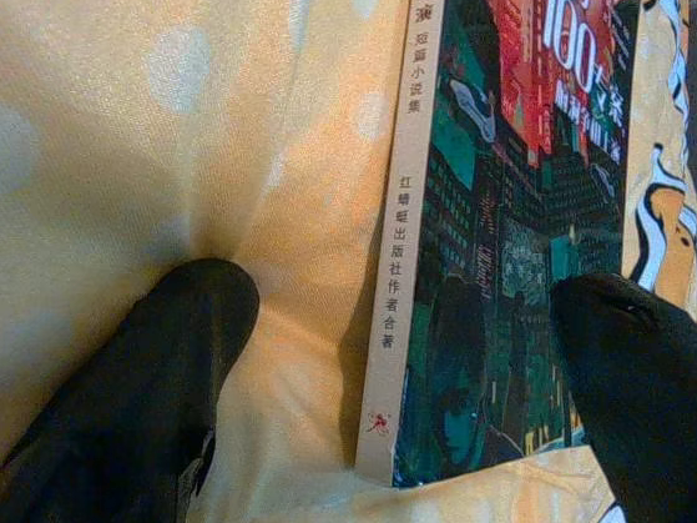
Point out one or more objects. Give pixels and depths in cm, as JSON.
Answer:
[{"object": "book", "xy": [513, 204], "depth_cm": 15.4}]

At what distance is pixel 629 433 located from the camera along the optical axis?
76 millimetres

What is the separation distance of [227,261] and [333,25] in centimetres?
5.6

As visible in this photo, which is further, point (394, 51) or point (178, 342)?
point (394, 51)

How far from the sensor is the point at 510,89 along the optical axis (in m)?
0.151

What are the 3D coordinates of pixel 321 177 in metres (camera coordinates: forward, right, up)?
(0.110, -0.006, 0.018)

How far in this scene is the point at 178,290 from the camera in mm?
81

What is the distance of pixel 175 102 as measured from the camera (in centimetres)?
8.2

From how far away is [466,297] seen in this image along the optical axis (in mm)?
134

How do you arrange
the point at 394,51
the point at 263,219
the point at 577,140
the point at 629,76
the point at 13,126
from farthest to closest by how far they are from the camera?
the point at 629,76, the point at 577,140, the point at 394,51, the point at 263,219, the point at 13,126

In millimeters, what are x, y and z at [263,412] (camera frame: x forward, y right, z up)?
(105, -17, -31)

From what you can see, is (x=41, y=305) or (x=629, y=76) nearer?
(x=41, y=305)

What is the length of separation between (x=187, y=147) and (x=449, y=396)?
0.281 feet

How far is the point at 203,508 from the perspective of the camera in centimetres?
9.4

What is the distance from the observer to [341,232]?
0.381ft

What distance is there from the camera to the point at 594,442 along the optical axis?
86mm

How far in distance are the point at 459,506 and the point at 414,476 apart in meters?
0.056

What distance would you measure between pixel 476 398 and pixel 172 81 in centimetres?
10.8
